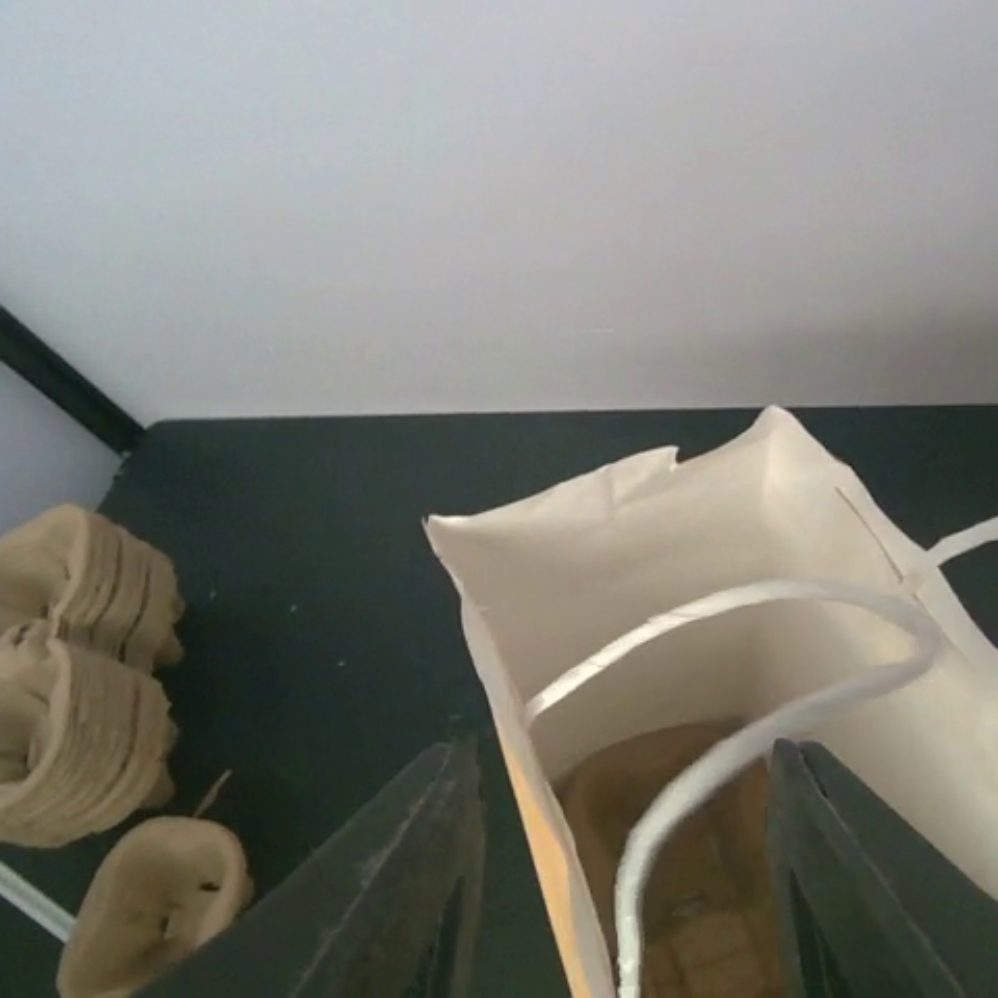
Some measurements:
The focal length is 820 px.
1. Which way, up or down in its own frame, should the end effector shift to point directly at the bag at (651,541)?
down
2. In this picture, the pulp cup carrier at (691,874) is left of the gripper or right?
right
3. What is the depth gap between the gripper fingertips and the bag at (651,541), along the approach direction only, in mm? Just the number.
146
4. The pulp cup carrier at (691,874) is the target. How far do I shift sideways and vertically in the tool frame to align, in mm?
right: 40, down: 282
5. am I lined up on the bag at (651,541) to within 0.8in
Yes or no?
No.
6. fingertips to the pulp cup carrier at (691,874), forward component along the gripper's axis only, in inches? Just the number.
8.7
